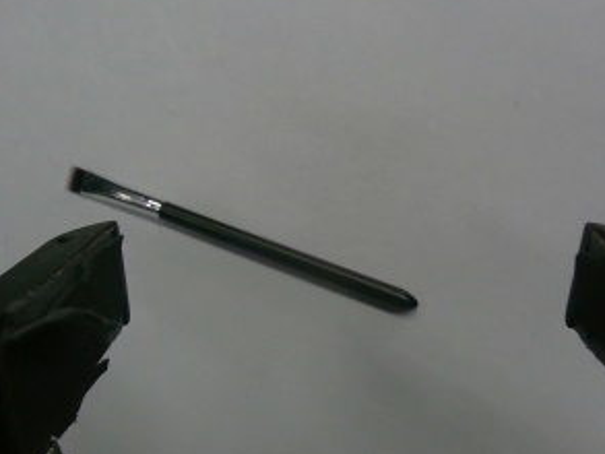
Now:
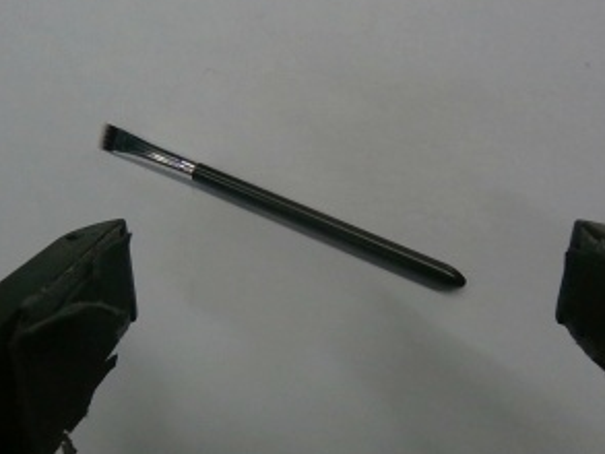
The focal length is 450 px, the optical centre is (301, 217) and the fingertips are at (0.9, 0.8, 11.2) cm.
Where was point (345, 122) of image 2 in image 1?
[303, 159]
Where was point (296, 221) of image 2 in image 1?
[260, 254]
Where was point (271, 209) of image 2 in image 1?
[236, 243]
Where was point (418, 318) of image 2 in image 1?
[376, 341]
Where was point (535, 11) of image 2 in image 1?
[469, 57]
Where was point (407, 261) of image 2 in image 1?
[364, 287]
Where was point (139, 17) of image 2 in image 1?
[104, 64]
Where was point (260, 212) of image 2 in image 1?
[226, 247]
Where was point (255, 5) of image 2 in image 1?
[215, 52]
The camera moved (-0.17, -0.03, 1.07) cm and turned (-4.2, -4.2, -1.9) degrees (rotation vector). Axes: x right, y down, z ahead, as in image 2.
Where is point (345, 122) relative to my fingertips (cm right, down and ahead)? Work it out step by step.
Same point in image 1: (303, 159)
Lens distortion: small
With the camera's turn undone = (303, 159) rotated by (4.2, 4.2, 1.9) degrees = (339, 125)
Parallax in x = 339 - 345 = -6 px, too small to triangulate
Depth ≈ 18.0 cm
Right of the camera = (x - centre x) * depth / focal length = (345 - 301) * 18.0 / 450 = 1.8 cm
Down from the camera = (y - centre y) * depth / focal length = (122 - 217) * 18.0 / 450 = -3.8 cm
From the fingertips = (right, down, depth) - fingertips = (1.8, -3.8, 18.0) - (0.9, 0.8, 11.2) = (0.9, -4.6, 6.8) cm
Would closing now pinch that exact spot? no
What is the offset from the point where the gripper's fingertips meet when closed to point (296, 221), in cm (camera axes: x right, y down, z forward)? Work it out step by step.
Same point in image 1: (260, 254)
Lens distortion: small
With the camera's turn undone = (260, 254) rotated by (4.2, 4.2, 1.9) degrees = (293, 220)
Parallax in x = 293 - 296 = -3 px, too small to triangulate
Depth ≈ 16.4 cm
Right of the camera = (x - centre x) * depth / focal length = (296 - 301) * 16.4 / 450 = -0.2 cm
Down from the camera = (y - centre y) * depth / focal length = (221 - 217) * 16.4 / 450 = 0.1 cm
From the fingertips = (right, down, depth) - fingertips = (-0.2, 0.1, 16.4) - (0.9, 0.8, 11.2) = (-1.1, -0.7, 5.2) cm
Would closing now pinch that exact spot? no
